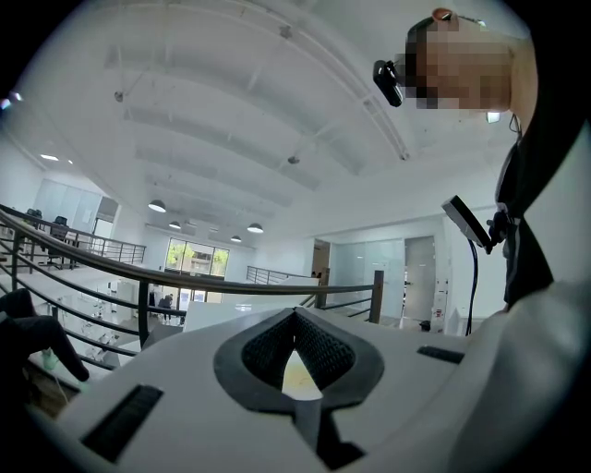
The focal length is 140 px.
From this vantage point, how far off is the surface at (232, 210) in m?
The surface at (232, 210) sits about 6.01 m away.
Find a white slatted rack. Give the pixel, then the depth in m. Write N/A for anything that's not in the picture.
N/A
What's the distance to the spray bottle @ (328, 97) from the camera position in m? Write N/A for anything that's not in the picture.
N/A
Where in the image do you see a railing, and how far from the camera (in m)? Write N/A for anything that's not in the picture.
(184, 283), 0.81 m
